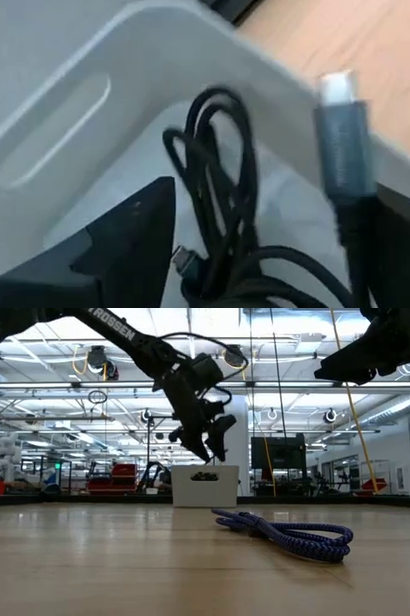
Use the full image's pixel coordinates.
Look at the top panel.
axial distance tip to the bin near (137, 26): 2.1 in.
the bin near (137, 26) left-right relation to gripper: Left.
